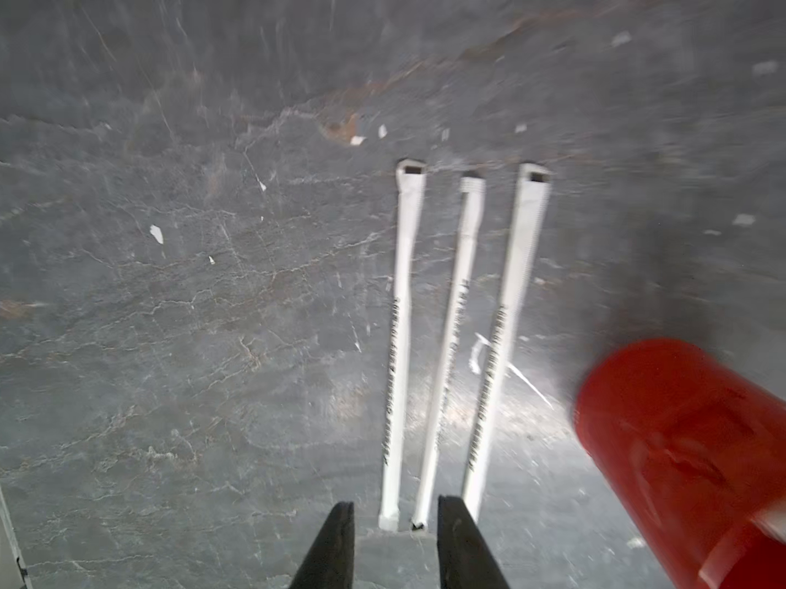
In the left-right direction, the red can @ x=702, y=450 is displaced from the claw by 0.12 meters to the right.
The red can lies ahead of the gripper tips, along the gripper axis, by 0.05 meters.
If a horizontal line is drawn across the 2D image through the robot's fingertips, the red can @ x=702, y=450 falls above it.
